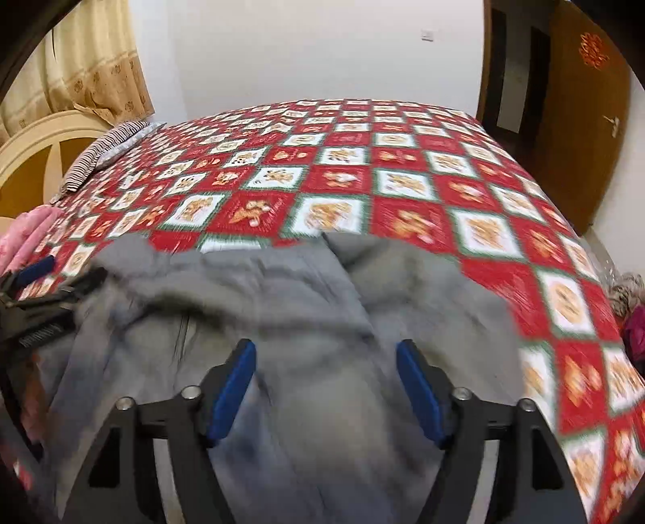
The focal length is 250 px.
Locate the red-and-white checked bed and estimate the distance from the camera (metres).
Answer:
(403, 169), 0.357 metres

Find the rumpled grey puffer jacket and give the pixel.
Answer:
(281, 290)

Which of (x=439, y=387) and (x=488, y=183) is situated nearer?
(x=439, y=387)

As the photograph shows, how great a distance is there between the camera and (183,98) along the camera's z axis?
1.492 metres

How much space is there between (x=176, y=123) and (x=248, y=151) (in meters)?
1.848

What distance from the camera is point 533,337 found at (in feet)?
0.535

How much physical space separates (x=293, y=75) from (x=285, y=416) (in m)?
1.996

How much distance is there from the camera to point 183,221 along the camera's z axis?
11.88 inches

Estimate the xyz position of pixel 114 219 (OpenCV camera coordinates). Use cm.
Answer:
(-42.4, -11.7, 35.9)

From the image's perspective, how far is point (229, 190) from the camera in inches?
13.55

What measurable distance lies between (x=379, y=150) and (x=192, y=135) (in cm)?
66.6

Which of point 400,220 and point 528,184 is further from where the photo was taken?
point 528,184

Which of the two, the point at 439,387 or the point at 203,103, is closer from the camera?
the point at 439,387

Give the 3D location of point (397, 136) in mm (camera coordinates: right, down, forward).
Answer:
(159, -310, 466)

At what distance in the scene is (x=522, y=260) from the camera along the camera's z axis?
220 millimetres

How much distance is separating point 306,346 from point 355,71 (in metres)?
1.892

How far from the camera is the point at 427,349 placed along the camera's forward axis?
147 mm

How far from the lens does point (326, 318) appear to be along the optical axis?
15.8 cm

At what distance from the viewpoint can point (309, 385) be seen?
136 mm
